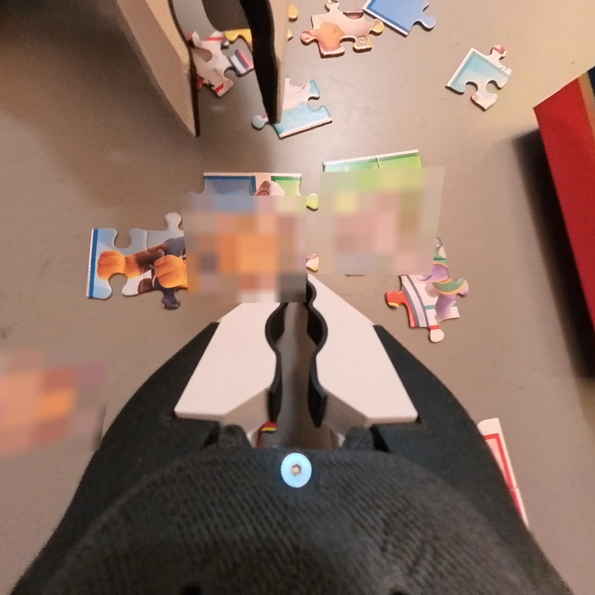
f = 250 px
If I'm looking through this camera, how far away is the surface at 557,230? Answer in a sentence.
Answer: From where the picture was taken, the surface at 557,230 is about 0.168 m away.
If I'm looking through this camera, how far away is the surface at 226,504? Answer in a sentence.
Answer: From where the picture was taken, the surface at 226,504 is about 0.045 m away.
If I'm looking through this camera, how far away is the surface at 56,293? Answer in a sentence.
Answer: From where the picture was taken, the surface at 56,293 is about 0.150 m away.
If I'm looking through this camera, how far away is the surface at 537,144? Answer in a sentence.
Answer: From where the picture was taken, the surface at 537,144 is about 0.175 m away.
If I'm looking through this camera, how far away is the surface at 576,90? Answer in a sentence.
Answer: From where the picture was taken, the surface at 576,90 is about 0.143 m away.
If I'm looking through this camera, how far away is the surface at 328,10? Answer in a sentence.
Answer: From where the picture was taken, the surface at 328,10 is about 0.181 m away.
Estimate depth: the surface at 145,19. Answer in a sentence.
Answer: The surface at 145,19 lies at roughly 0.087 m from the camera.
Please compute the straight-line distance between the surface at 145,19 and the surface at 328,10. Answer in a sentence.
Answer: Measured point to point, the surface at 145,19 and the surface at 328,10 are 0.164 m apart.
